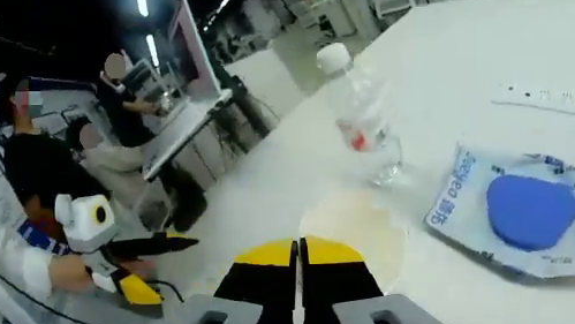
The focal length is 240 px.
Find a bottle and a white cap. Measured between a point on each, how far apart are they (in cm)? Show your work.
Bottle: pixel (355, 93), depth ≈ 22.9 cm
White cap: pixel (332, 59), depth ≈ 22.3 cm
Gap across the image ≈ 4.0 cm
Depth gap = 22.9 - 22.3 = 0.6 cm
Distance = √(gap across the image² + depth gap²) = √(4.0² + 0.6²) = 4.0 cm
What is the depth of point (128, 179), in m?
1.305
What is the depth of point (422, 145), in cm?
29.4
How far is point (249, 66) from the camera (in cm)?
197.0
